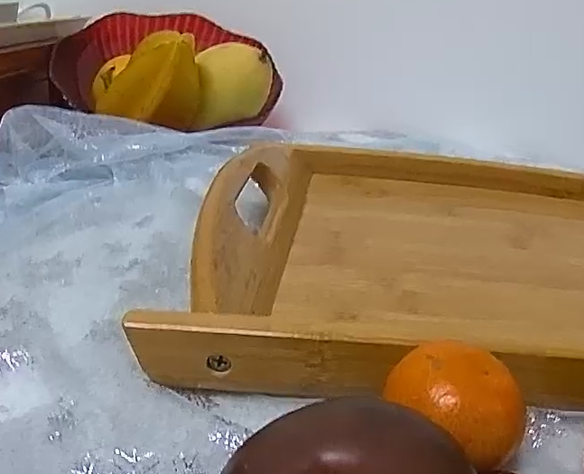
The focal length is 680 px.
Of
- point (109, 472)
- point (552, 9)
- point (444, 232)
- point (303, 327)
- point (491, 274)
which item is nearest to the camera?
point (109, 472)

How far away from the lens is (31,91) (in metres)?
0.59

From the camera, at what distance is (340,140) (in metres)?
0.66

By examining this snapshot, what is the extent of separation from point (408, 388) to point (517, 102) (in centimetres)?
64.3

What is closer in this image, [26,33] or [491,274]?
[491,274]

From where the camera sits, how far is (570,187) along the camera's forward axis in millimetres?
435

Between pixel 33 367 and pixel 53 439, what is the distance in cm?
4.8

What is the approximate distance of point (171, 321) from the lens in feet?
0.71

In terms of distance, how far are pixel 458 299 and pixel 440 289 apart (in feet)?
0.03

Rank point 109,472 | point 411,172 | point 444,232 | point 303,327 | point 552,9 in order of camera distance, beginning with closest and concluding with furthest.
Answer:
point 109,472, point 303,327, point 444,232, point 411,172, point 552,9

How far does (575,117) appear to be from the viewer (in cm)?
74.2

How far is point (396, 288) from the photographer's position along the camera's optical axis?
0.944 ft

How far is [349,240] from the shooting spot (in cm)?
33.9

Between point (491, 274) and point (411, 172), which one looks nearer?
point (491, 274)

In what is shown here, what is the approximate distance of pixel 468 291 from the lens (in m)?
0.29

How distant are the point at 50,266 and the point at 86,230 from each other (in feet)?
0.16

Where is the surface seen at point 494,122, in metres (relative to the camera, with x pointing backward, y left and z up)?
(-0.758, -0.231, 0.139)

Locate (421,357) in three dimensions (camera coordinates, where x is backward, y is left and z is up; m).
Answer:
(-0.188, -0.037, -0.034)

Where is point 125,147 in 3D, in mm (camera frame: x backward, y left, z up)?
(-485, 122, 68)

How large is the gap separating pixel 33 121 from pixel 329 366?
0.36m

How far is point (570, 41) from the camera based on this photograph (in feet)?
2.34

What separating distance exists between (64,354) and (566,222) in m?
0.29

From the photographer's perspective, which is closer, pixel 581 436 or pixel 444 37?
pixel 581 436
